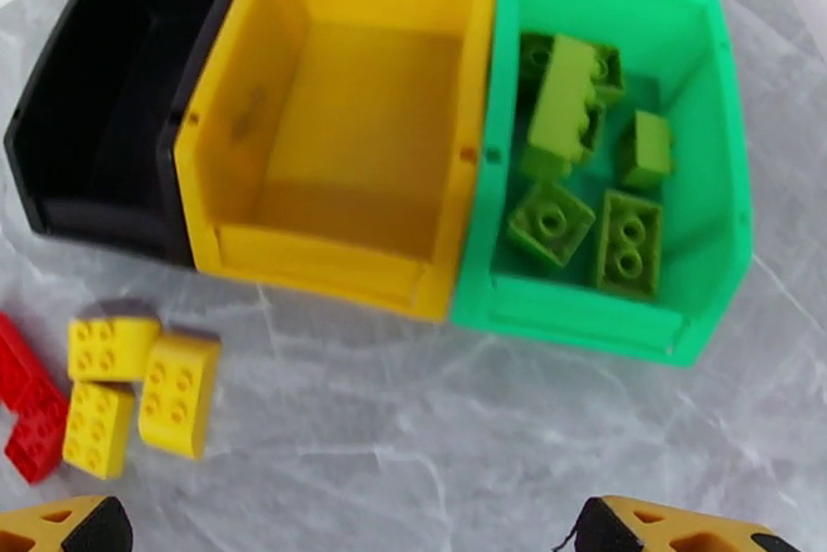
Question: Pulling a blind down over this picture from the top, which disappears first: the green brick at (643, 146) or the yellow brick at (175, 405)?
Answer: the green brick

Question: Suppose the image is cut down the middle and the two halves trade places. Would the yellow brick at (175, 405) then sit in the left-hand half?
Answer: no

Question: If you read the photo like a line of Hebrew text, does the green brick at (643, 146) come after or before the middle?
Answer: before

Question: Counting pixel columns from the left edge, does the green brick at (643, 146) sit in a higher-numbered column than the yellow brick at (175, 405)?
Answer: yes

Question: Measuring in pixels up from the bottom edge of the photo, is the lime green lego at (549, 224) at a lesser height than the yellow brick at (175, 405)?
Answer: no

